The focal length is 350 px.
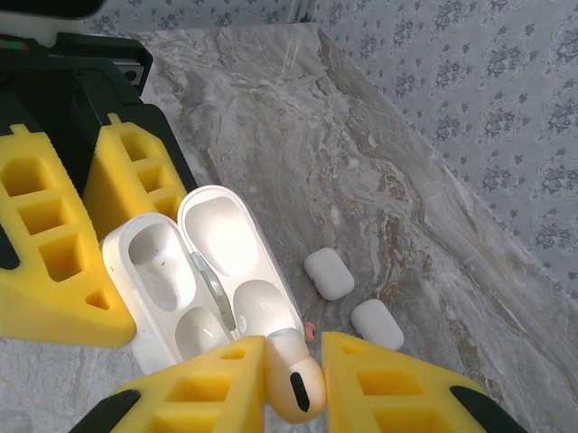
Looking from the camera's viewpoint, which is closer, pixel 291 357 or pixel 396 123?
pixel 291 357

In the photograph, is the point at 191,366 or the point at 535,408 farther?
the point at 535,408

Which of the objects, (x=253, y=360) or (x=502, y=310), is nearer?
(x=253, y=360)

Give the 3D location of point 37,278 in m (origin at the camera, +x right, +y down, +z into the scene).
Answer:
(-0.064, 0.016, 0.088)

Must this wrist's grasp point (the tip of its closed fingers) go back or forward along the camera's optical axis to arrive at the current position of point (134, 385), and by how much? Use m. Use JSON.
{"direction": "back", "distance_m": 0.028}

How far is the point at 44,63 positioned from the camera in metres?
0.112

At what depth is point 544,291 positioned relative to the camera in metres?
0.494

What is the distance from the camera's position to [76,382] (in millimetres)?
296

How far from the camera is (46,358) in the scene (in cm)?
30.0

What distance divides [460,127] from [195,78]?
17.13 inches

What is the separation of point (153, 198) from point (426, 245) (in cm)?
43.7

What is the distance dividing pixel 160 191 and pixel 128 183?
10mm

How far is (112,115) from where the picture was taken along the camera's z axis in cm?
12.1

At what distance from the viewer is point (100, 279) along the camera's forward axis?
98 mm

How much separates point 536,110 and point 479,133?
0.085m

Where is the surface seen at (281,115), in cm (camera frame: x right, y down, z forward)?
(-1.5, -15.7, 55.3)

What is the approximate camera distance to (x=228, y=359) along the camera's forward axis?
0.249 feet

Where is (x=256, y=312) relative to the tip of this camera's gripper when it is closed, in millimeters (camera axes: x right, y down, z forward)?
(-12, -6, 13)

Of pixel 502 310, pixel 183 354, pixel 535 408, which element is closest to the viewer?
pixel 183 354

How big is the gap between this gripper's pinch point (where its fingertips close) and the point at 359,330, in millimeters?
308

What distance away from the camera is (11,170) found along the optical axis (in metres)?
0.094

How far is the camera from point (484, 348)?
418 mm

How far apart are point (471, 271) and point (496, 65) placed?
300 millimetres

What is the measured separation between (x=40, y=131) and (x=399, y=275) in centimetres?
41.4

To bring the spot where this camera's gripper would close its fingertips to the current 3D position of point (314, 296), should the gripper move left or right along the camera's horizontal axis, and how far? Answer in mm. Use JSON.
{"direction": "right", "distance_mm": 26}

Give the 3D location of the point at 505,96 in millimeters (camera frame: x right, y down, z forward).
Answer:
(312, -173, 508)

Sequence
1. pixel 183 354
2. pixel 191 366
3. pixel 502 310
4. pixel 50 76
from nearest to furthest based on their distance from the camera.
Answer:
pixel 191 366 → pixel 183 354 → pixel 50 76 → pixel 502 310
